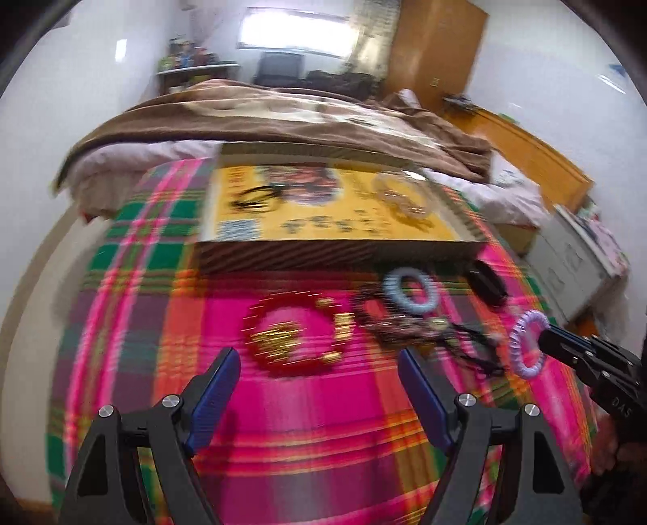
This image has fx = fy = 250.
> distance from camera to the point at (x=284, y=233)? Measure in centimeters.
23.5 cm.
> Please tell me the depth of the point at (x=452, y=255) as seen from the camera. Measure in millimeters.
257 mm.
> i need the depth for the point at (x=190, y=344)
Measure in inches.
5.8 in.
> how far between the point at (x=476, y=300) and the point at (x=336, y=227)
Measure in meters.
0.175 m.
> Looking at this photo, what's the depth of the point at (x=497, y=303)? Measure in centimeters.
22.9 cm.
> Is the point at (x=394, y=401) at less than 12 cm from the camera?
No.
